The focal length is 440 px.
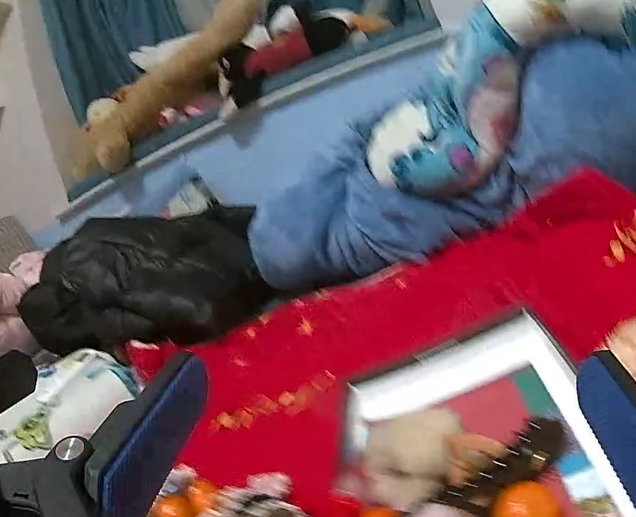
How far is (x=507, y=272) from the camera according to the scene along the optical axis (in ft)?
1.767

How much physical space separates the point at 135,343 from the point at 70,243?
1.082 feet

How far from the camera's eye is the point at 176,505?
374mm

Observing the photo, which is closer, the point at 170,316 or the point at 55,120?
the point at 170,316

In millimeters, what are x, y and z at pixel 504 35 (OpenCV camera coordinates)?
(275, -340, 560)

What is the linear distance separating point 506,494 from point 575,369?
0.128m

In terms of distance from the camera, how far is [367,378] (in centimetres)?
45.6

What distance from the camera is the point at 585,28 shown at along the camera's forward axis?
0.523 m

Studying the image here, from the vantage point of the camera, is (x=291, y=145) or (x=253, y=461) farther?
(x=291, y=145)

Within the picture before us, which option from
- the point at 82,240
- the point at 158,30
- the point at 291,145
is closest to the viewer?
the point at 82,240

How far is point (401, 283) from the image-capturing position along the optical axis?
2.133ft

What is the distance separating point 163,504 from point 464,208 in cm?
63.8

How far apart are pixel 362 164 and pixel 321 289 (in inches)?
10.06

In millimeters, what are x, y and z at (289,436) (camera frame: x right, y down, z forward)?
(-38, 204, 474)

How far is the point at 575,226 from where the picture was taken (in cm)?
51.2

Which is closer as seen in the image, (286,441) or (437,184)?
(286,441)

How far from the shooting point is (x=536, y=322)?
1.297ft

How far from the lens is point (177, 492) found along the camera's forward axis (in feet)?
1.274

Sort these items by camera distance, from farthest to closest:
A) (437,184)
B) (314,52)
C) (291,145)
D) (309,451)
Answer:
(291,145), (314,52), (437,184), (309,451)

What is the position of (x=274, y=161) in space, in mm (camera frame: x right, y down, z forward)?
(-138, -297, 1339)

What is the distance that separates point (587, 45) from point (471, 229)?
0.373m

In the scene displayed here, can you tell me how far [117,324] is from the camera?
2.811 ft

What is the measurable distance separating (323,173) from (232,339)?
0.363 meters
